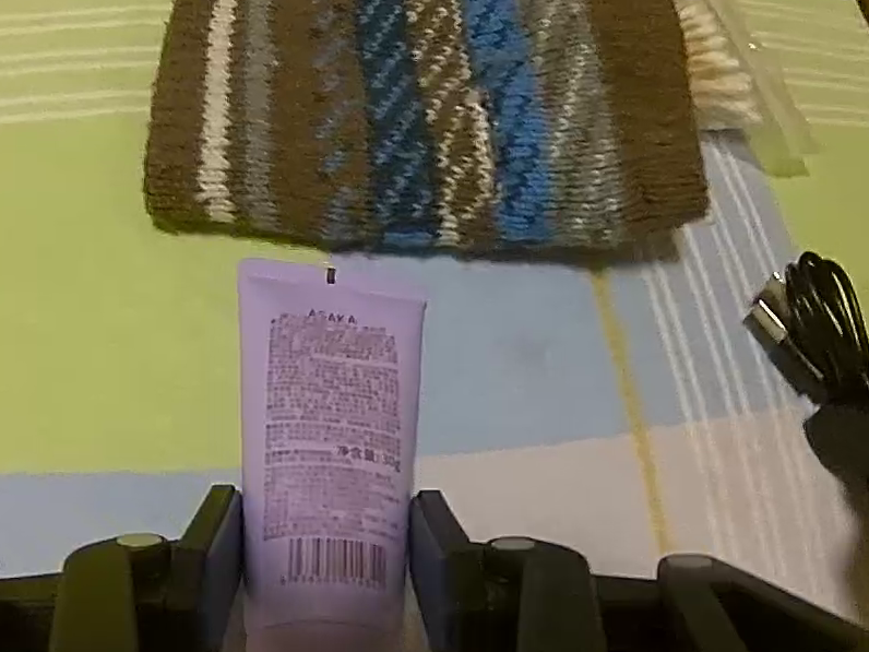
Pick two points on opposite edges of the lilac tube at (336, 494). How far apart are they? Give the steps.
Physical span ~ 3.2 cm
Endpoints: (243, 494), (411, 494)
Span in pixels = 411 - 243 = 168 px
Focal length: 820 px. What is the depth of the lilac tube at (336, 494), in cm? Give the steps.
Distance from the camera = focal length * physical span / span in pixels = 820 * 3.2 / 168 = 15.6 cm
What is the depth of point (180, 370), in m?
0.185
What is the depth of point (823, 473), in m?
0.195
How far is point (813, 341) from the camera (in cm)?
19.2
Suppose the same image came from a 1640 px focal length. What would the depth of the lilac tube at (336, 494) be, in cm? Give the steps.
Distance from the camera = focal length * physical span / span in pixels = 1640 * 3.2 / 168 = 31.2 cm
